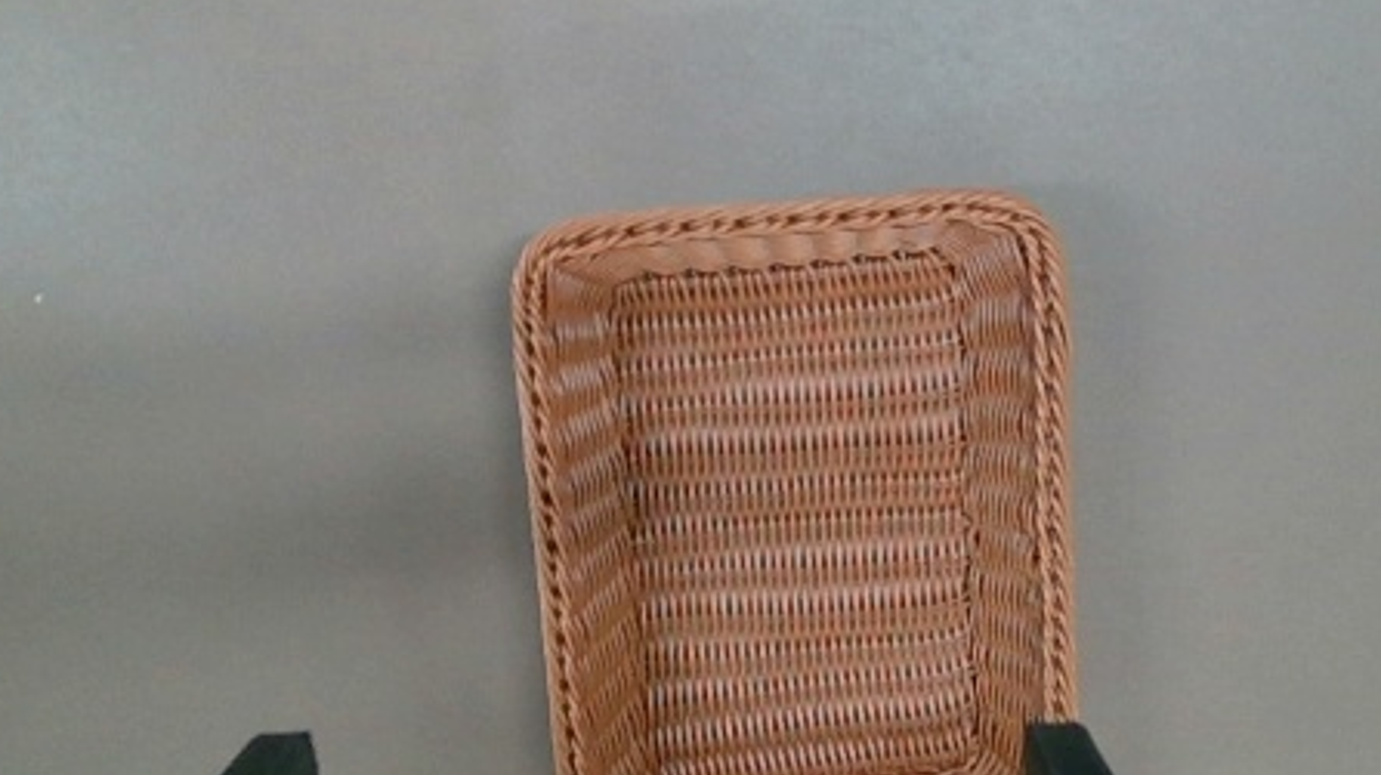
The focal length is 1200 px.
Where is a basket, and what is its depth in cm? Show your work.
Position in the image: (795, 409)
Endpoints: (538, 576), (1068, 538)
Size in pixels = sqrt((1068 - 538)^2 + (576 - 538)^2) = 531 px
True size: about 24.4 cm
Distance = focal length * true size / size in pixels = 1200 * 24.4 / 531 = 55.1 cm
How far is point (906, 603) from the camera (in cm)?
60.8
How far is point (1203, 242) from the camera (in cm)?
58.1
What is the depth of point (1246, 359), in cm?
58.9
